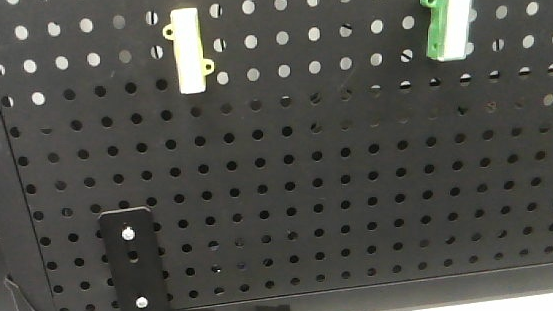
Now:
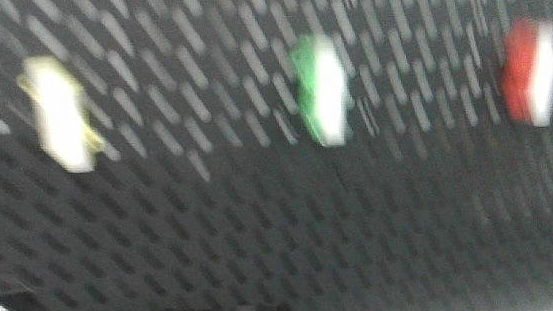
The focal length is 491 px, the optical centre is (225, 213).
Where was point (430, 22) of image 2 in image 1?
out of view
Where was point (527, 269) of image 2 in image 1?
out of view
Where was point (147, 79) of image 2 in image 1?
[259, 0]
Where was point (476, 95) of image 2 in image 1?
out of view
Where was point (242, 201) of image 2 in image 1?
[348, 126]
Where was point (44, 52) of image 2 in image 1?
out of view
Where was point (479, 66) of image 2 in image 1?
out of view
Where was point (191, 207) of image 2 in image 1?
[296, 132]
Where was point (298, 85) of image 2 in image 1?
[414, 2]
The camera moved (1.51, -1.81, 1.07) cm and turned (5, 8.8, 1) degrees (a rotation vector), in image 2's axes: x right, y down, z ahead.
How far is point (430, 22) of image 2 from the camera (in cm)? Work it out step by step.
Same point in image 1: out of view, so can't triangulate
Depth by eye ~ 26.7 cm
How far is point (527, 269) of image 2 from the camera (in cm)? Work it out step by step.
Same point in image 1: out of view, so can't triangulate
Depth by eye ~ 33.0 cm
